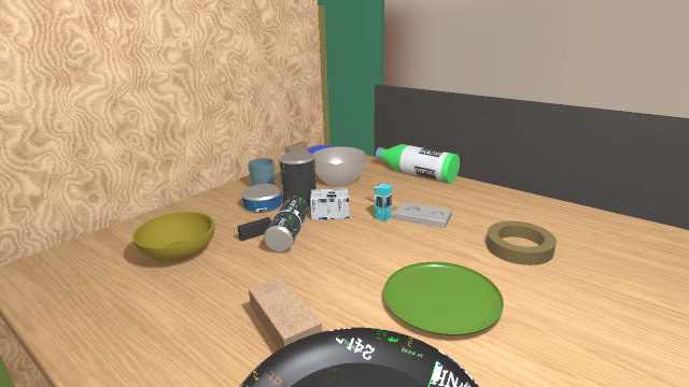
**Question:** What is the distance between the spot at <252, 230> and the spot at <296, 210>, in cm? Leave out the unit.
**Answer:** 9.1

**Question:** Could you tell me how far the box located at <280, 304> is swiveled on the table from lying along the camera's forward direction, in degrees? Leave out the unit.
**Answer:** 31

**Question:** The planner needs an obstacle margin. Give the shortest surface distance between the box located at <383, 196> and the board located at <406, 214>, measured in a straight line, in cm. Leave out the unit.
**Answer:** 0.7

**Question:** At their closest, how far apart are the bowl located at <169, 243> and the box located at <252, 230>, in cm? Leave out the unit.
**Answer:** 4.1

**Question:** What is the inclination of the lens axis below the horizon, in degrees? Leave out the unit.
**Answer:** 24

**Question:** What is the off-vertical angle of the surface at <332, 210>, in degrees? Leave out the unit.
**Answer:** 0

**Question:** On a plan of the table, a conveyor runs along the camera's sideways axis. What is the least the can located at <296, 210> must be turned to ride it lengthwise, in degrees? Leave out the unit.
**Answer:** 82

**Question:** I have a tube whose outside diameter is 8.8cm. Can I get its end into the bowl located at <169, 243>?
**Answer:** Yes.

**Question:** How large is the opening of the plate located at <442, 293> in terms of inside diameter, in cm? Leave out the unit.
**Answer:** 16.6

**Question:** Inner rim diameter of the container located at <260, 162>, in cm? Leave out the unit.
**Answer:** 5.5

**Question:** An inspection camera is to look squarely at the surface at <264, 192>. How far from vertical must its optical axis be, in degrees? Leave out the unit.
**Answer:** 2

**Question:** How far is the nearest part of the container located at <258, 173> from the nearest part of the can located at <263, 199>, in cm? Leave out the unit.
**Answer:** 3.2

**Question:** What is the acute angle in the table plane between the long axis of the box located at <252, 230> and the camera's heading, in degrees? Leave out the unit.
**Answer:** 58

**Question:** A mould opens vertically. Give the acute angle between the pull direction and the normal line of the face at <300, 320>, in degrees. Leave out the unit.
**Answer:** 0

